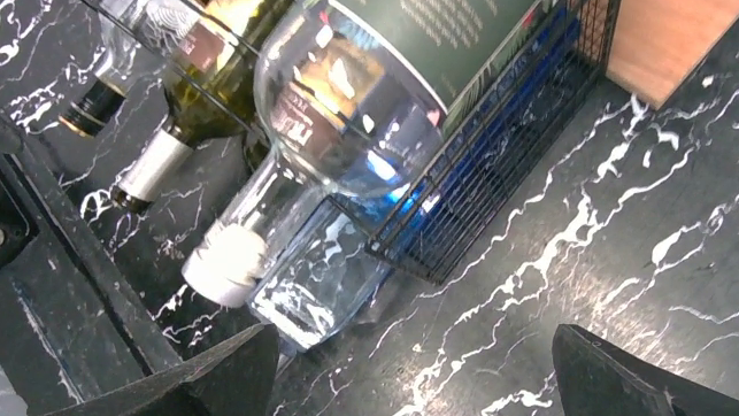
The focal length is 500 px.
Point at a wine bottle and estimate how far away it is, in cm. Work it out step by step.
Position in the image: (215, 55)
Edges: (163, 79), (253, 119)
Apparent size = √((253 − 163)² + (119 − 79)²) = 98 px
Real size ≈ 7.3 cm
Distance = focal length × real size ÷ apparent size = 500 × 7.3 ÷ 98 = 37.2 cm
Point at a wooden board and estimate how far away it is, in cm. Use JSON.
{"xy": [676, 18], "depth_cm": 34.5}
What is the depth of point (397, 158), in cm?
22.2
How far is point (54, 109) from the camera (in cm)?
49.6
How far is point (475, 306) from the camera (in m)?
0.369
